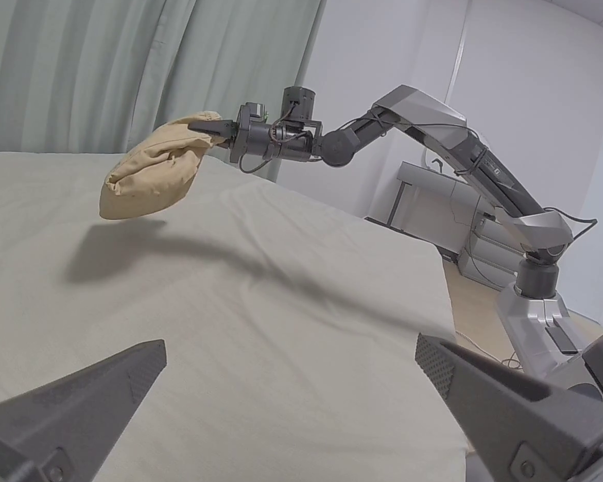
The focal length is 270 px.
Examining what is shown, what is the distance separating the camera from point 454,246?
2.570 metres

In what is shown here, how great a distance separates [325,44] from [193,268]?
2.208 metres

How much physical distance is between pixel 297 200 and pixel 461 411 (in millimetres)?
1168

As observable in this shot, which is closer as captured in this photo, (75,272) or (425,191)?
(75,272)

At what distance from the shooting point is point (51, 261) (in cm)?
32.6

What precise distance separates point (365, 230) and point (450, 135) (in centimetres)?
68.8

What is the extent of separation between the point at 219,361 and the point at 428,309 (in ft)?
1.655

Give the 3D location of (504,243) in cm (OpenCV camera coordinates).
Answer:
(175.8, 6.4, 201.0)

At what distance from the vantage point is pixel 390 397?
0.344 metres

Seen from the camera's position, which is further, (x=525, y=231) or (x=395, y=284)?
(x=395, y=284)

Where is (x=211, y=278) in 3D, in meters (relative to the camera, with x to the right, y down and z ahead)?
(-0.160, 0.069, 0.465)

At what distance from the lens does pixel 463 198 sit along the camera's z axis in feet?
6.931

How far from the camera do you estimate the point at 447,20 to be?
195.2 cm

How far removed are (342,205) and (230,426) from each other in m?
2.066

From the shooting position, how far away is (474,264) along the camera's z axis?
2169 millimetres

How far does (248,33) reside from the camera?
134.1 cm

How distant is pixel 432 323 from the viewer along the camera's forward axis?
1.831ft

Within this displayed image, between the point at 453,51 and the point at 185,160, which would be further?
the point at 453,51

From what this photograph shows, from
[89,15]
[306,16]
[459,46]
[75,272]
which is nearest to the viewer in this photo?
[75,272]

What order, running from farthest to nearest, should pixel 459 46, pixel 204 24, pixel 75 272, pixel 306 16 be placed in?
pixel 459 46 → pixel 306 16 → pixel 204 24 → pixel 75 272

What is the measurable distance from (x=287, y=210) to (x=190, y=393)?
2.606 ft

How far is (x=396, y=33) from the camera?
66.08 inches

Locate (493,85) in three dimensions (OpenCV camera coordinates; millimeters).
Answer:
(1908, -1447, 2011)
